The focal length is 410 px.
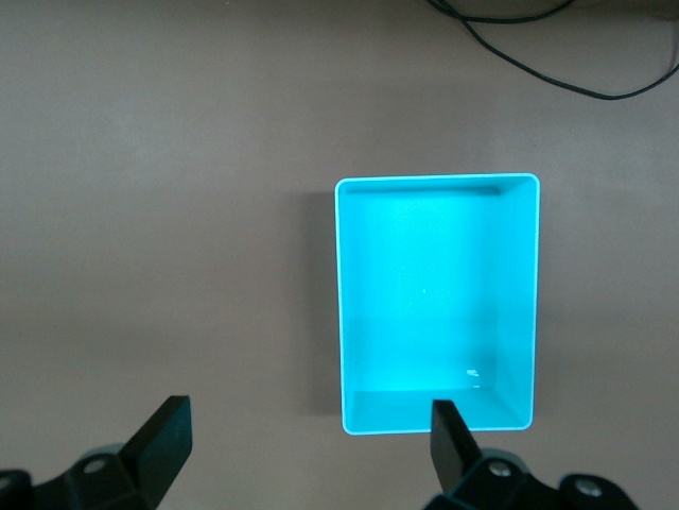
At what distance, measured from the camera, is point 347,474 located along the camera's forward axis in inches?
24.50

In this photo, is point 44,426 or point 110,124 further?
point 44,426

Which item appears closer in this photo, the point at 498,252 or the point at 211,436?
the point at 498,252

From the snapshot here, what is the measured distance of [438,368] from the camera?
0.606 m

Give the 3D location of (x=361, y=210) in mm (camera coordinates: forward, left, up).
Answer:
(580, -28, 64)

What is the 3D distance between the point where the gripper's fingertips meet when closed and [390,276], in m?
0.436

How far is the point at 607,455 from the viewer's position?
0.620 meters

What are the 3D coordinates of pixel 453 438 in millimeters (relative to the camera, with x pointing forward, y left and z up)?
(120, -33, -53)

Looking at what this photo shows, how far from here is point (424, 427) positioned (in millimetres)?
510

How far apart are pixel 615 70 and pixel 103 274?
770 mm

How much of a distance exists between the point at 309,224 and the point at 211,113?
202 millimetres

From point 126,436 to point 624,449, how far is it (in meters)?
0.755

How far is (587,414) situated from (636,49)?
1.716 feet

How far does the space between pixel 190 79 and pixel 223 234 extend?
0.705ft

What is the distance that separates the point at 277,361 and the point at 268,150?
0.303 m

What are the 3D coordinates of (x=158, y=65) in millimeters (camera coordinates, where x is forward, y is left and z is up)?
(553, 248, 259)

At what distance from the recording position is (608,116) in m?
0.562

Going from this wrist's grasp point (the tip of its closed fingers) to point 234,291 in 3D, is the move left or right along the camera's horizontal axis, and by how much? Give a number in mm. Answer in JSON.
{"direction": "left", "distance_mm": 142}

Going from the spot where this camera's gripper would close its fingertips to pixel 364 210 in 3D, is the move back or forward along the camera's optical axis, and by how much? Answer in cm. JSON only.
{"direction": "forward", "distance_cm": 41.6}

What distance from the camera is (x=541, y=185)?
0.574 metres

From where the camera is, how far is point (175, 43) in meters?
0.549

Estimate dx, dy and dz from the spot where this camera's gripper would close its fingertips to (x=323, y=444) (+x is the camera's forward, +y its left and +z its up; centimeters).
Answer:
(45.3, 1.7, -22.4)

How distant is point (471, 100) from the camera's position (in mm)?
560

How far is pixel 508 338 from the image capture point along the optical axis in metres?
0.550
